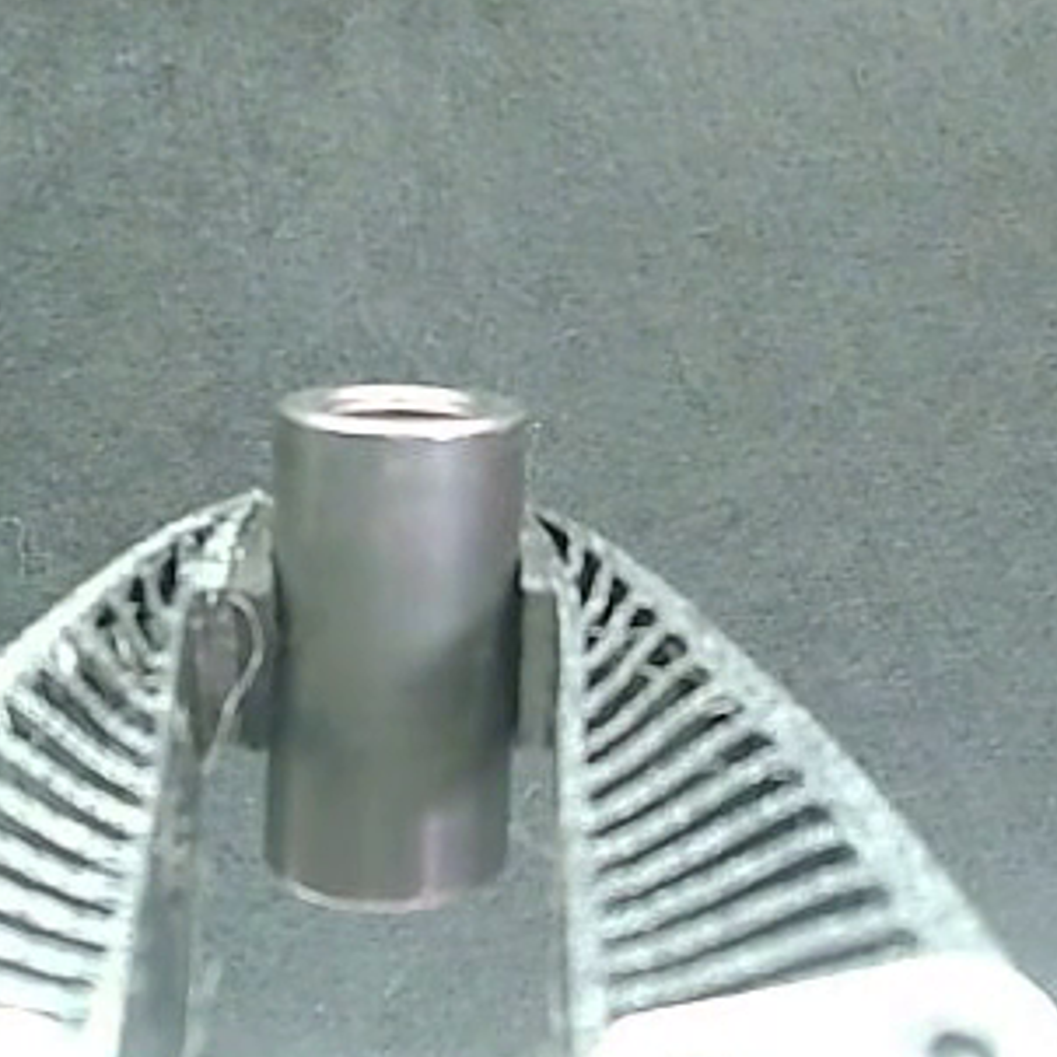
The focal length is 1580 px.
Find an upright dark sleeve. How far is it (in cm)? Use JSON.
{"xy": [400, 677], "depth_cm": 12.0}
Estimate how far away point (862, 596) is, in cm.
29.6
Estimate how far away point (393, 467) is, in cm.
11.9
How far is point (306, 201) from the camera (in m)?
0.309
